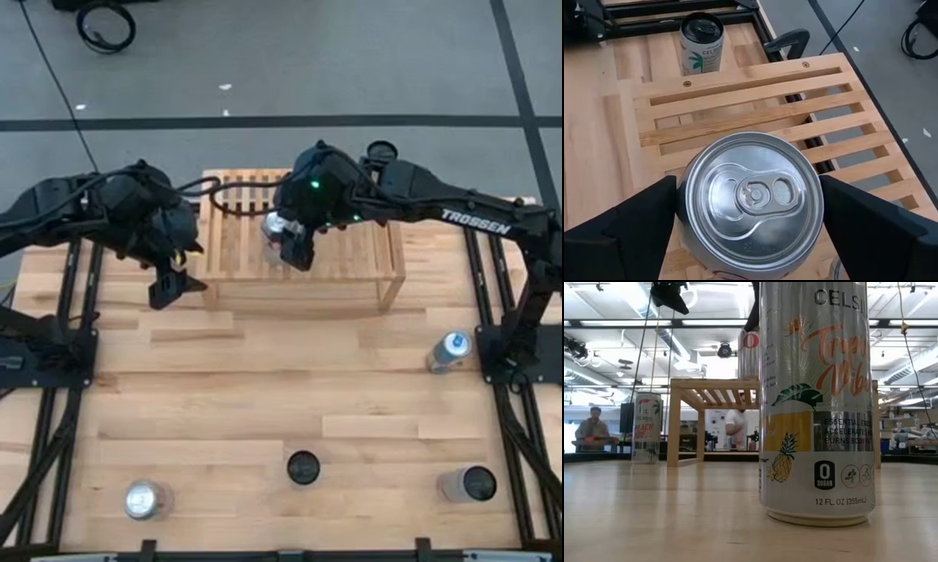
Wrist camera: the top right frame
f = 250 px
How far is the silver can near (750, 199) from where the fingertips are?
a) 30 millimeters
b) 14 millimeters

b)

